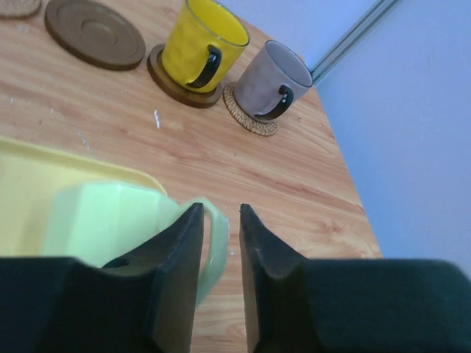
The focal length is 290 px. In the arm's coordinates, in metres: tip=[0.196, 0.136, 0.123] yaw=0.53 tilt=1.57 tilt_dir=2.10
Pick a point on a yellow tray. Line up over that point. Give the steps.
Yellow tray: pixel (34, 172)
Going straight down, the gripper lands at: (141, 279)
Error right in the image ≈ -0.099 m
Error up in the image ≈ 0.060 m
Image right, in the arm's axes = (cos(yaw), sin(yaw)) = (cos(0.53), sin(0.53)) = (0.863, 0.506)
Image up, in the arm's axes = (-sin(yaw), cos(yaw)) = (-0.506, 0.863)
Move = error right × image right + error up × image up = -0.099 × (0.863, 0.506) + 0.060 × (-0.506, 0.863) = (-0.116, 0.002) m
New position = tip + move = (0.196, 0.136) + (-0.116, 0.002) = (0.080, 0.138) m
Distance to move = √((-0.116)² + 0.002²) = 0.116 m
Lined up already (within 0.02 m)? 0.116 ≥ 0.02, so no
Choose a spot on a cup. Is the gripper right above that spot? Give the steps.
Cup: pixel (277, 77)
Going straight down, the gripper lands at: (141, 279)
Error right in the image ≈ 0.094 m
Error up in the image ≈ 0.255 m
Image right, in the arm's axes = (cos(yaw), sin(yaw)) = (cos(0.53), sin(0.53)) = (0.863, 0.506)
Image up, in the arm's axes = (-sin(yaw), cos(yaw)) = (-0.506, 0.863)
Move = error right × image right + error up × image up = 0.094 × (0.863, 0.506) + 0.255 × (-0.506, 0.863) = (-0.048, 0.268) m
New position = tip + move = (0.196, 0.136) + (-0.048, 0.268) = (0.148, 0.404) m
Distance to move = √((-0.048)² + 0.268²) = 0.272 m
Lined up (within 0.02 m)? 0.272 ≥ 0.02, so no
